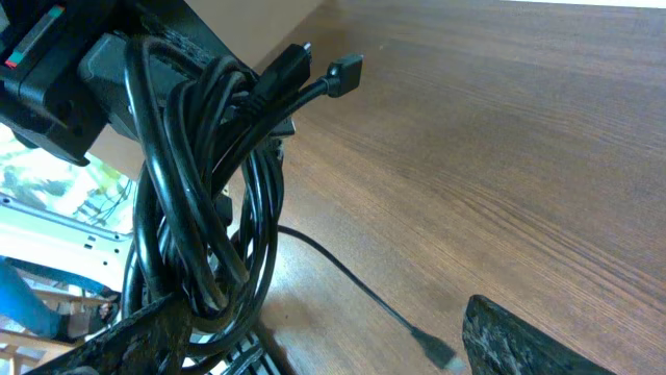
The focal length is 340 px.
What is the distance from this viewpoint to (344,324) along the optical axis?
44.8 centimetres

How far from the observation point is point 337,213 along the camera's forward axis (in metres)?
0.555

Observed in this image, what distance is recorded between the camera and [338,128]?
669mm

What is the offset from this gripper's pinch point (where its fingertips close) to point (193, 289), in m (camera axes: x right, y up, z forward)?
(-0.039, 0.006, 0.001)

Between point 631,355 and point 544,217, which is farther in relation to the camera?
point 544,217

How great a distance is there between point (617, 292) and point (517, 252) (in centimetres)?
9.6

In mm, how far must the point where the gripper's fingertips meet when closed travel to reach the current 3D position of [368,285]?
385

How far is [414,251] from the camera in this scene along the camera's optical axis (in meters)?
0.460

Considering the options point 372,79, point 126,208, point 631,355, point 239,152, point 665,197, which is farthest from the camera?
point 126,208

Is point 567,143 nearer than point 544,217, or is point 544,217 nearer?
point 544,217

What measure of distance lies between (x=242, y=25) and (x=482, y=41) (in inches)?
24.13

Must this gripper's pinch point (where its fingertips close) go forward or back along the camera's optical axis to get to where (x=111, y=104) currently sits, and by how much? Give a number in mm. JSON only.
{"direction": "forward", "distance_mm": 48}

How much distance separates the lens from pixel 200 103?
108mm

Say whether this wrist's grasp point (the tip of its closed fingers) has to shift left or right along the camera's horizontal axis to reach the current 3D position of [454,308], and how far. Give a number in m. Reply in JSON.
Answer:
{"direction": "right", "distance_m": 0.147}

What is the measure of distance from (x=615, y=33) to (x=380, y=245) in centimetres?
47.6

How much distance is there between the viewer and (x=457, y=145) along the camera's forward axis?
523mm

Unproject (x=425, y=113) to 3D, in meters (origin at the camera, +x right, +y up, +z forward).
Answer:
(0.166, 0.129, 0.590)

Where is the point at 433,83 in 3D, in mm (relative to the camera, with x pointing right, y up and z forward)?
(190, 190, 620)

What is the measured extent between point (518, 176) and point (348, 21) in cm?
64.4

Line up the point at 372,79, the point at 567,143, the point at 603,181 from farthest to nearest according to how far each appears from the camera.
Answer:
the point at 372,79 > the point at 567,143 > the point at 603,181

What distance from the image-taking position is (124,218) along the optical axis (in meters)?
2.329

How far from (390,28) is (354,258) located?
1.842 ft

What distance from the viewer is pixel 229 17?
2.881 ft

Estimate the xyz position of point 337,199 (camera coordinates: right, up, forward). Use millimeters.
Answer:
(13, -21, 570)

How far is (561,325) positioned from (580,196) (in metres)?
0.157

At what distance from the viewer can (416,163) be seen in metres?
0.539

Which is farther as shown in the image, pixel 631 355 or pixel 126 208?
pixel 126 208
